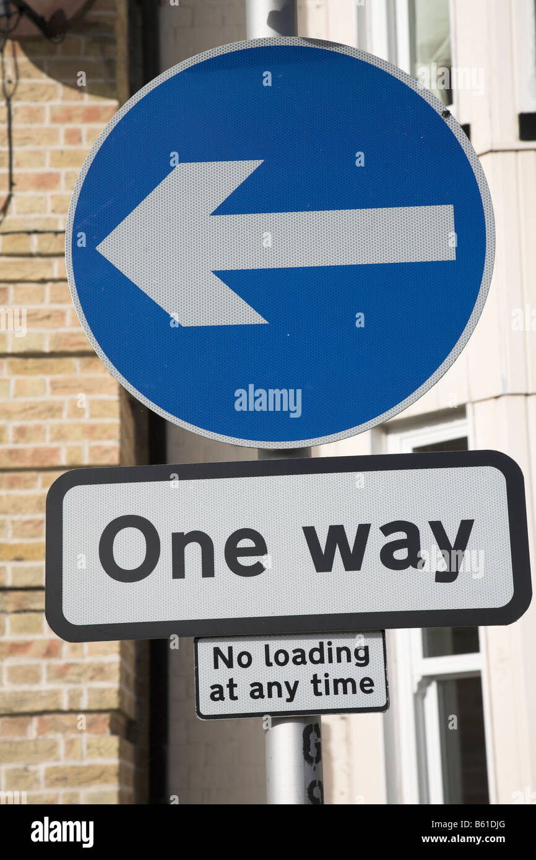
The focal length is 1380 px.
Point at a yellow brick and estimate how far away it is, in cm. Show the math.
Pixel: (82, 775)
Endpoints: (44, 776), (118, 773)
Size in the image = √((118 - 44)² + (776 - 773)²) = 74 px
True size ≈ 19.1 cm
Depth = focal length × true size / size in the image = 1380 × 19.1 / 74 = 356.2 cm
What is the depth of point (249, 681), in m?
1.945
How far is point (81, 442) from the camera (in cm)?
380.3
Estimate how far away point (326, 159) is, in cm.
207.5
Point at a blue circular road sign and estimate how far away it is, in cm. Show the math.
Pixel: (280, 244)
Endpoints: (70, 282), (489, 200)
Size in the image = √((489 - 70)² + (282 - 200)²) = 427 px
True size ≈ 63.7 cm
Depth = focal length × true size / size in the image = 1380 × 63.7 / 427 = 205.9 cm
